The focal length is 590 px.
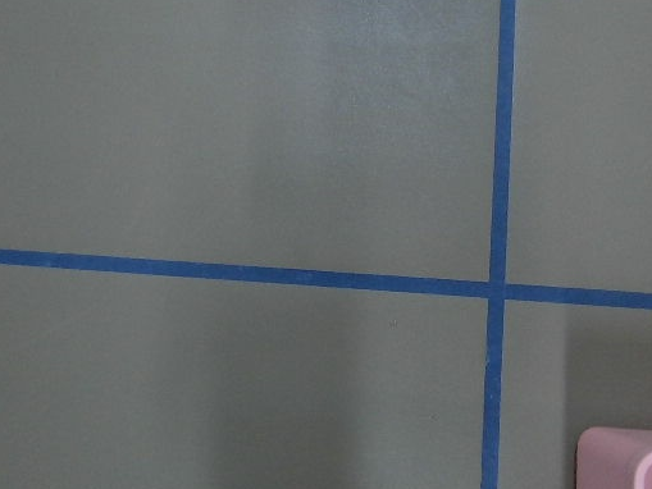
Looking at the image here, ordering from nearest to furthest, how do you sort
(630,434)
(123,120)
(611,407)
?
1. (630,434)
2. (611,407)
3. (123,120)

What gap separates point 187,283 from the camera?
0.378m

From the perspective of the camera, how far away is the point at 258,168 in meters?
0.382

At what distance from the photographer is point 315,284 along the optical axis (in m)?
0.372

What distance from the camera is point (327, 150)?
38.0cm

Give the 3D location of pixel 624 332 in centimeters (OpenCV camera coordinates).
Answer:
(17.9, 5.3, 35.4)

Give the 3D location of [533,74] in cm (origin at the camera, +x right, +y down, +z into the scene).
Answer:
(13.3, -10.9, 37.5)

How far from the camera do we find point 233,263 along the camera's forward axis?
14.85 inches

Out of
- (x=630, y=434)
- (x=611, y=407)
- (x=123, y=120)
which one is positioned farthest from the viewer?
(x=123, y=120)

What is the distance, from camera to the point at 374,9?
388 mm

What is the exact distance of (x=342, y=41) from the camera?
0.387 meters

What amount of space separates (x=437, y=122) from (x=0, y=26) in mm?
306

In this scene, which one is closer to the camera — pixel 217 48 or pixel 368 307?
pixel 368 307

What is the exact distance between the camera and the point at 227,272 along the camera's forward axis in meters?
0.377

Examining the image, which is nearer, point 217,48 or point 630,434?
point 630,434

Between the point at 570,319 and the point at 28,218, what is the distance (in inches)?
13.76

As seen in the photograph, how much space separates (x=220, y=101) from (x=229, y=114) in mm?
11

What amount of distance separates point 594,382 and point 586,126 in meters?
0.158

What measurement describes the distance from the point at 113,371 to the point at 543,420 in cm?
26.4

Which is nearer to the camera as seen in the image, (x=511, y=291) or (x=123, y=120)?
(x=511, y=291)

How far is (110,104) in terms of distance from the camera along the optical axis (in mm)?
395

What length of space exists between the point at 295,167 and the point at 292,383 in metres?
0.136

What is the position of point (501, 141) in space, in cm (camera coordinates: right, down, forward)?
(11.1, -6.6, 37.2)
